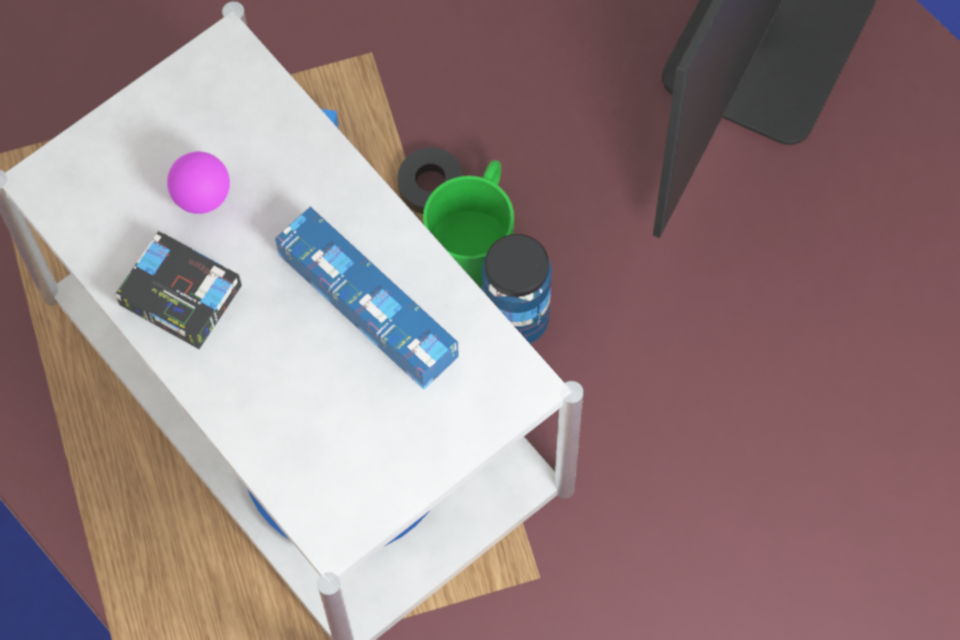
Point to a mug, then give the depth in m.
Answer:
[470, 218], 2.491 m

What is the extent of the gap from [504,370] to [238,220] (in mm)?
282

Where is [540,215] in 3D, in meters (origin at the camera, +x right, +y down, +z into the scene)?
(0.063, -0.108, 2.496)

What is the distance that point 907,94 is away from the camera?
254.3 cm

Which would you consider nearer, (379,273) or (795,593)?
(379,273)

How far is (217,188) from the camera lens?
84.51 inches

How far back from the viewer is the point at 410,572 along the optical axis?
2.340 m

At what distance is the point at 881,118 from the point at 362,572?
2.400ft

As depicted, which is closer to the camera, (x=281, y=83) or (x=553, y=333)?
(x=281, y=83)

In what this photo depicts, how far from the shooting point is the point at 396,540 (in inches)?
92.61

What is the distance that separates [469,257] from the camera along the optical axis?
2.389 meters

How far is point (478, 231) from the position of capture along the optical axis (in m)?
2.486

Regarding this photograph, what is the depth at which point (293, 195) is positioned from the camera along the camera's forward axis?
219.2cm

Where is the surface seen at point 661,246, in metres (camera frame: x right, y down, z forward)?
(0.187, -0.076, 2.482)

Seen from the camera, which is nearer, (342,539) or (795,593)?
(342,539)

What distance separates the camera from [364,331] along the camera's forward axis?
213.2cm

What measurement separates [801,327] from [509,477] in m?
0.341

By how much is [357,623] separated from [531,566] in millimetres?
180
